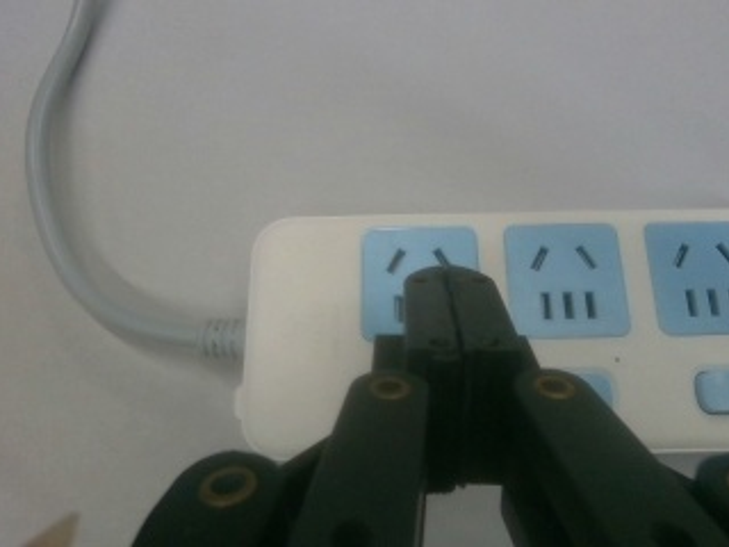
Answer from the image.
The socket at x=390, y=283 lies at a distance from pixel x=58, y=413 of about 12.0 cm.
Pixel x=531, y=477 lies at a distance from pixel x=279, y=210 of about 14.0 cm.
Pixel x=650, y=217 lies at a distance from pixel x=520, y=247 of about 4.1 cm.
